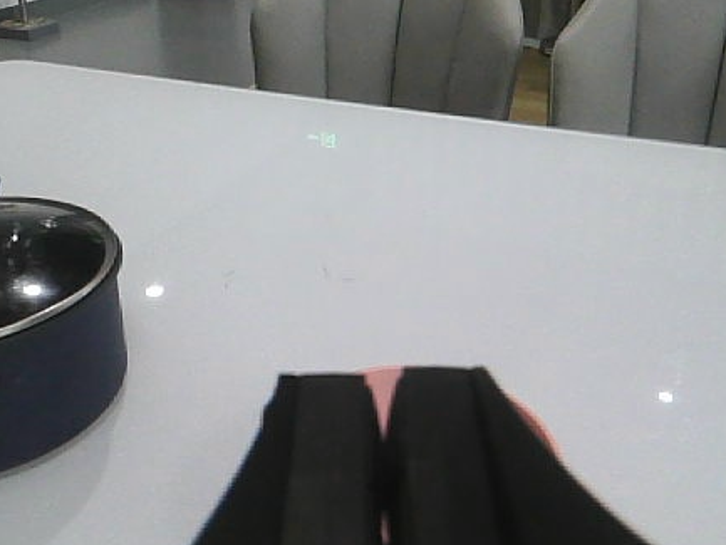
What's the depth to the surface at x=721, y=192 (mm)? Leave out the unit.
Answer:
775
Which is nearer to the camera, would you say: the surface at x=316, y=126 or the surface at x=321, y=351?
Answer:
surface at x=321, y=351
Which lies at a shorter distance from the camera: the surface at x=493, y=363 or the surface at x=607, y=249?
Answer:
surface at x=493, y=363
